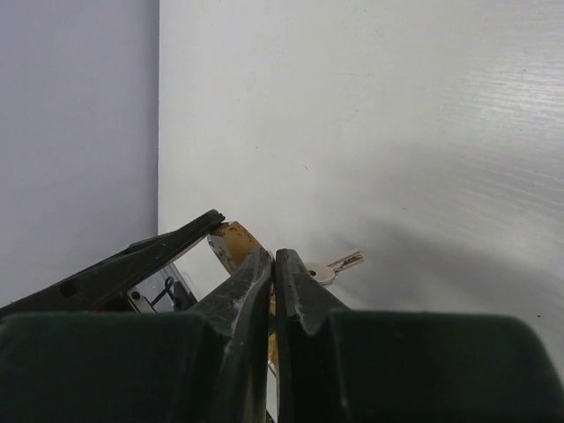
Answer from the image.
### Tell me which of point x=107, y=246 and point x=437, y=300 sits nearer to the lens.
point x=437, y=300

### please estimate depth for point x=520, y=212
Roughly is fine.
17 centimetres

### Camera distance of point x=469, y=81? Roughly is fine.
19 centimetres

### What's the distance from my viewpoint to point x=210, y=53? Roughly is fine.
47 centimetres

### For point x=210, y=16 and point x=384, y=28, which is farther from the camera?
point x=210, y=16

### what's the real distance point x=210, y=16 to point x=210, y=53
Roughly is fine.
5 centimetres

